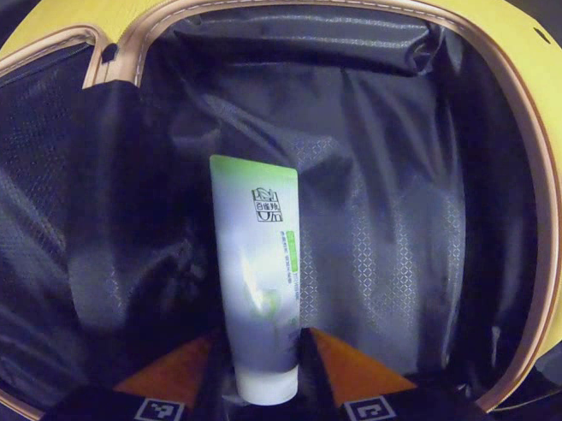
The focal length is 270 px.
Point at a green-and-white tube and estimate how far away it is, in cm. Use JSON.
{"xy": [256, 262], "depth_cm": 10.8}
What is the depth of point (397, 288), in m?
0.184
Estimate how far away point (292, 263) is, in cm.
11.4
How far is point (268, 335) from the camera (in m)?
0.110
